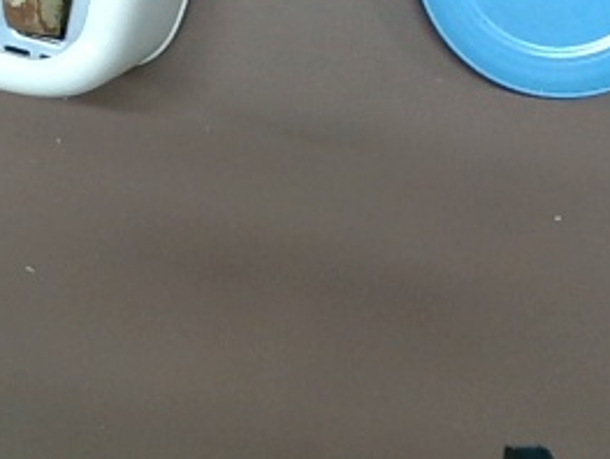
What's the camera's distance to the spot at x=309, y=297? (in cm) 66.4
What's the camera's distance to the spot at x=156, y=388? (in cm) 69.5
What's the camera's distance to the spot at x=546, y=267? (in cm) 64.6
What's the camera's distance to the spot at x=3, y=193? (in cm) 64.9
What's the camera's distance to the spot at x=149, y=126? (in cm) 62.7
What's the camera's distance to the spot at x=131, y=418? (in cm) 70.6
